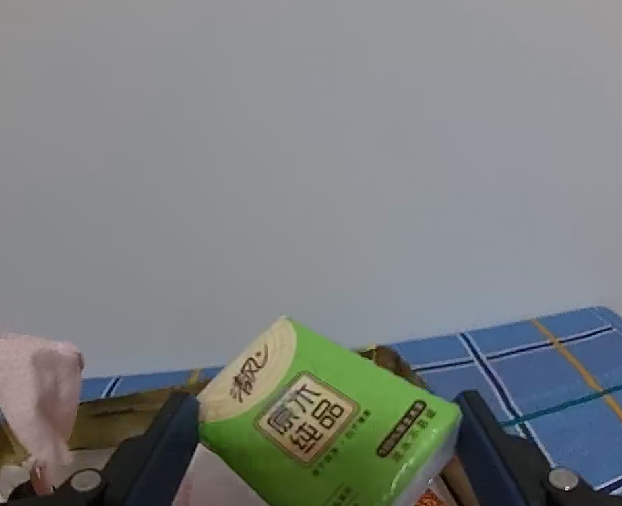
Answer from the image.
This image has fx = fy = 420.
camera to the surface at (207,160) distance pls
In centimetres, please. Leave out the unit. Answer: 28.1
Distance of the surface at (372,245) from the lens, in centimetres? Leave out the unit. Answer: 31.5
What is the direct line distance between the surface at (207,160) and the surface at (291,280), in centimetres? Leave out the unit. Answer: 11.2
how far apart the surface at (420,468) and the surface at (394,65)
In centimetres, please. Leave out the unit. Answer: 25.7
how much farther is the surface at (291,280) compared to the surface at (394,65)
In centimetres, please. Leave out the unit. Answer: 5.7
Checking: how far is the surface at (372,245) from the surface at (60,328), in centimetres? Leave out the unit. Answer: 27.1
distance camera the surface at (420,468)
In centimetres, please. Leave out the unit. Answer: 8.5
